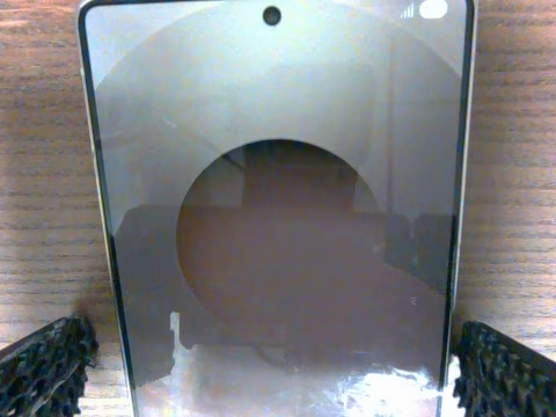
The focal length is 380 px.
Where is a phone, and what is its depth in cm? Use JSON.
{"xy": [280, 105], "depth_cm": 7.6}
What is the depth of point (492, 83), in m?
0.08
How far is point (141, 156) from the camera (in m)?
0.08
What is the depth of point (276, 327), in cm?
8.8
